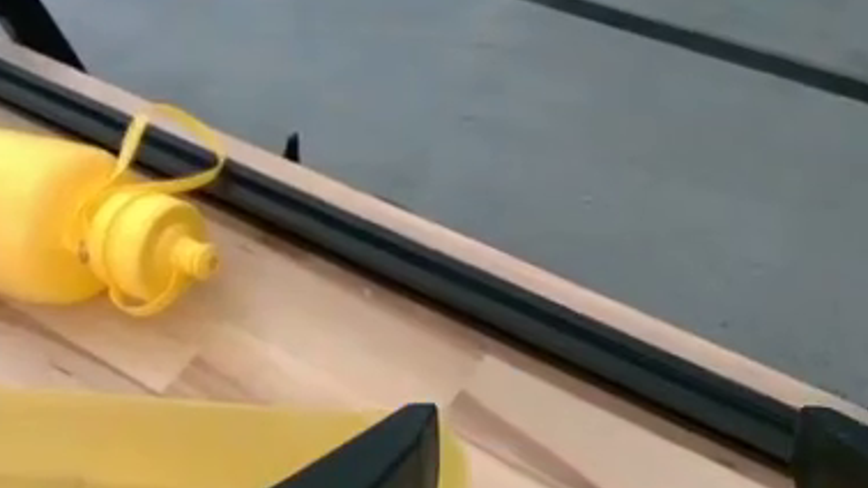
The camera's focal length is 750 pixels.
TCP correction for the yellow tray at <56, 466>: left 21.3cm / down 11.2cm
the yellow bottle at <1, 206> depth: 31.5cm
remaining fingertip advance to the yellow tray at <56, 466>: 16.9cm
